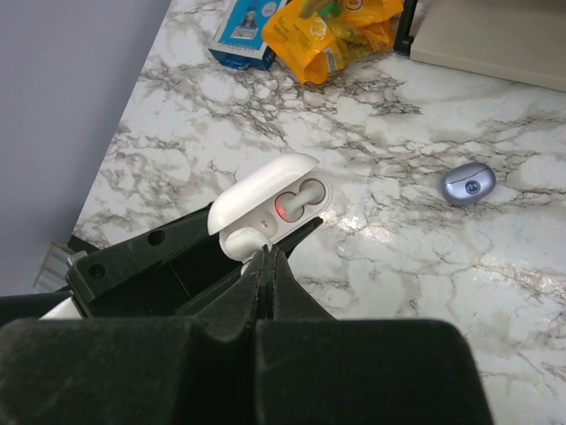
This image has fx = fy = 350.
which of the spot at pixel <487, 191> and the spot at pixel <212, 276> does the camera see from farther away
=> That's the spot at pixel <487, 191>.
22 cm: is the spot at pixel <445, 286> farther than that from the camera? Write 1 for yes and 0 for no.
=> 1
Report the point-to-point distance between the spot at pixel <529, 239> and the spot at pixel <445, 286>.
=> Approximately 11.2 cm.
what is distance of the spot at pixel <291, 198> to the camera
=> Estimated at 17.8 cm.
Which has more distance from the camera: the spot at pixel <244, 297> or the spot at pixel <331, 169>?
=> Looks like the spot at pixel <331, 169>.
